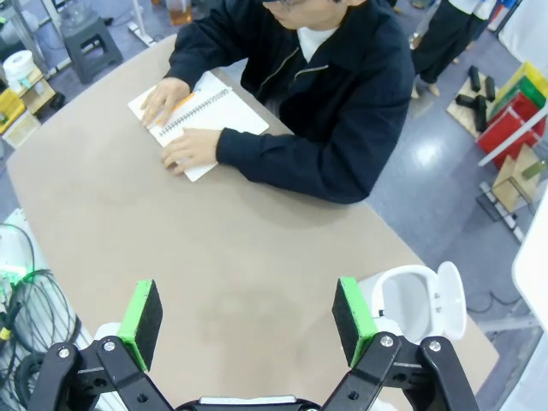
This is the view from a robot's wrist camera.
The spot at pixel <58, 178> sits fifty-nine centimetres from the camera.
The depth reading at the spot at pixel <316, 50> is fifty-six centimetres.
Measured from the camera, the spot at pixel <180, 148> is fifty-nine centimetres away.
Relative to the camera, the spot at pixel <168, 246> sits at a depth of fifty-seven centimetres.
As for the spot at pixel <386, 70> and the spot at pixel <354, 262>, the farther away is the spot at pixel <354, 262>.
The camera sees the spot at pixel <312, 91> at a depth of sixty-two centimetres.
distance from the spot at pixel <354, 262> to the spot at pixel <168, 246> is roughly thirty-six centimetres
